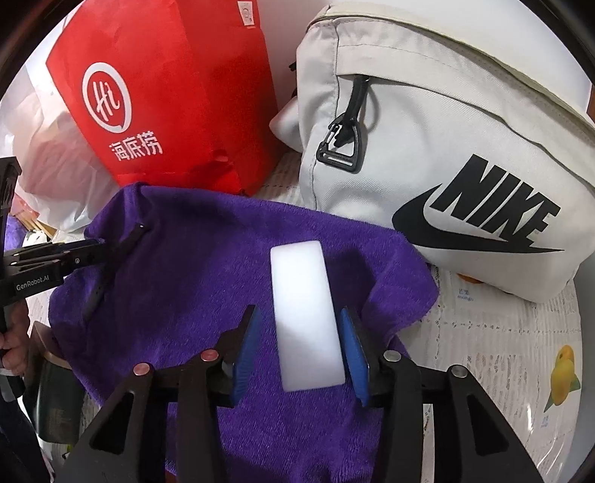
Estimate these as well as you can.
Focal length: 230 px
pixel 329,358 distance from lens	9.8 centimeters
more distant: the grey backpack at 428,147 or pixel 187,95	Pixel 187,95
depth of the white foam block at 305,316	10.9 centimeters
the grey backpack at 428,147 → pixel 330,318 length	10.8 centimeters
lens-to-pixel 185,223 distance	22.1 centimeters
spatial distance the white foam block at 305,316 to pixel 357,111	12.4 centimeters
